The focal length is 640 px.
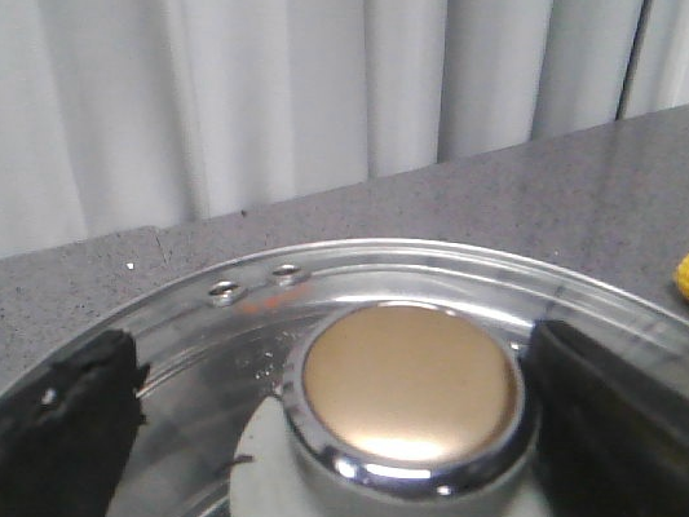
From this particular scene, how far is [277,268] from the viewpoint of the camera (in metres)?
0.228

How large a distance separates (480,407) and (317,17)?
0.426 m

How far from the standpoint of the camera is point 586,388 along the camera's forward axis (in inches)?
3.60

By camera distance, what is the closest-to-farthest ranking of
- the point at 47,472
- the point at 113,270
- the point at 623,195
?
the point at 47,472 < the point at 113,270 < the point at 623,195

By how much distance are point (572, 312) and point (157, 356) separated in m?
0.126

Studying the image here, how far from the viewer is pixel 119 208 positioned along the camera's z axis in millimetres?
508

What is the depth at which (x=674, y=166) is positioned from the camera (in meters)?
0.584

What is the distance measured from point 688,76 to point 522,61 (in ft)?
0.720

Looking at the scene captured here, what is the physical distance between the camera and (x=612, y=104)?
26.86 inches

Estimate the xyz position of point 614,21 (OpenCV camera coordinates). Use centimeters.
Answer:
(26.5, -23.4, 62.7)

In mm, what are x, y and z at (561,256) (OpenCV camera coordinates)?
(158, -2, 470)

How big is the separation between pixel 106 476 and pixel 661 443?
3.02 inches

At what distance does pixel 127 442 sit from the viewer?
0.350 feet

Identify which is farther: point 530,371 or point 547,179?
point 547,179

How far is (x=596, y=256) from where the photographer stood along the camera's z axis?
471 mm

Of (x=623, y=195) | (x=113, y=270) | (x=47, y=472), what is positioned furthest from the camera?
(x=623, y=195)

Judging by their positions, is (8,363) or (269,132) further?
(269,132)

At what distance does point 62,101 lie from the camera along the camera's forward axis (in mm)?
436

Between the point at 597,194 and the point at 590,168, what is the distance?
0.147 ft

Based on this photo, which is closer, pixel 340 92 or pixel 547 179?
pixel 340 92

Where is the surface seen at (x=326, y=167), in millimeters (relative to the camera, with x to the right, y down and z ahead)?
(-16, -80, 555)

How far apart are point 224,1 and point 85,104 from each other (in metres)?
0.123

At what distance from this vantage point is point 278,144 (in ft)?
1.729
